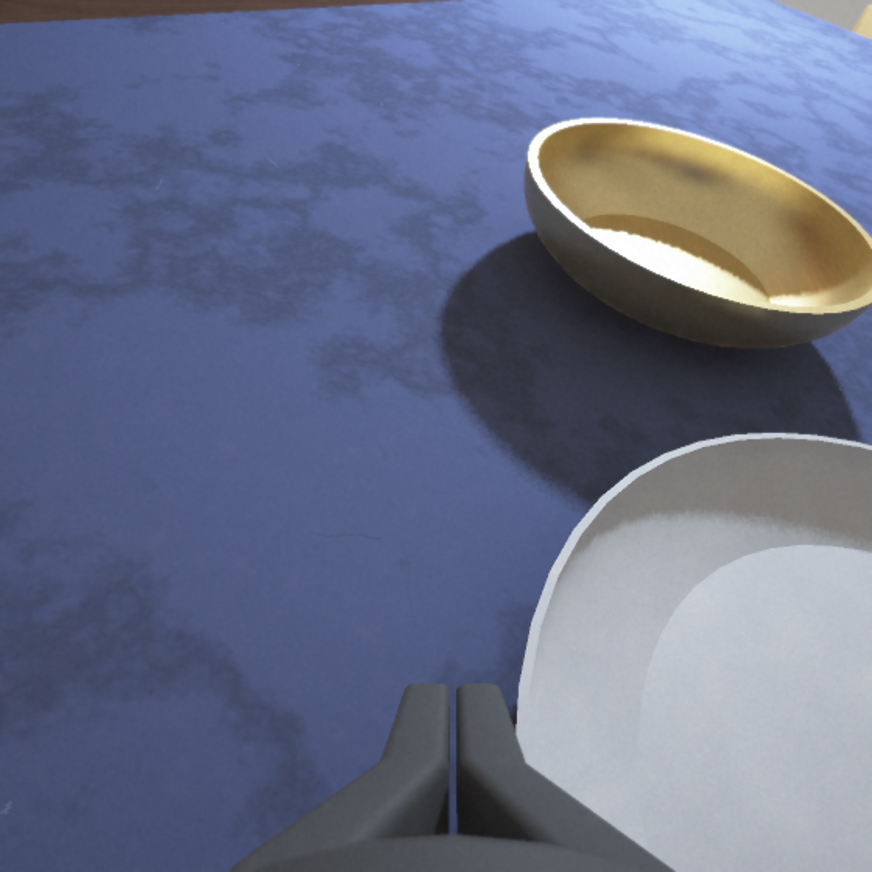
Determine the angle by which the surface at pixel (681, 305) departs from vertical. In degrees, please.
11
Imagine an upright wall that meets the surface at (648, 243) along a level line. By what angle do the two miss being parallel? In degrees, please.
90
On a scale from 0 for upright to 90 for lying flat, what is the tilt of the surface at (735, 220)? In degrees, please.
49
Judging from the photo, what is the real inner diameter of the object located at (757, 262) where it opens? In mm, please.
143
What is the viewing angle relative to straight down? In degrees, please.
45
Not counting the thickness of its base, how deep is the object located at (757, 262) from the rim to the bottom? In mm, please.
34
